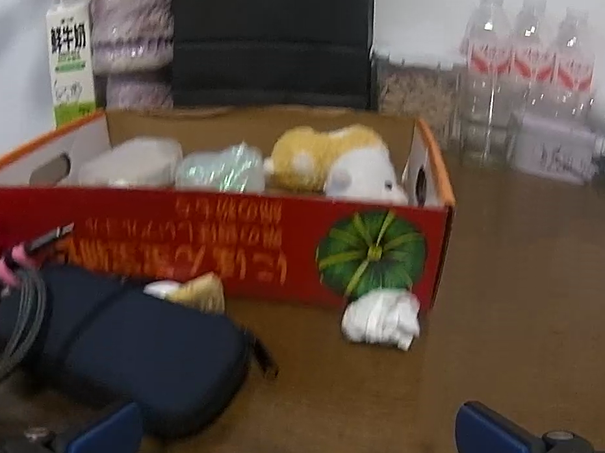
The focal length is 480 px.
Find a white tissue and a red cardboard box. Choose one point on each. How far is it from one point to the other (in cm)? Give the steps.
White tissue: at (383, 315), depth ≈ 24.8 cm
Red cardboard box: at (275, 244), depth ≈ 26.4 cm
Offset across the image ≈ 6.8 cm
Depth offset = 26.4 - 24.8 = 1.6 cm
Total distance = √(offset across the image² + depth offset²) = √(6.8² + 1.6²) = 7.0 cm
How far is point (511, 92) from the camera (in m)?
0.535
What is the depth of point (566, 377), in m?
0.236
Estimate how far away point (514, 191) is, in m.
0.476
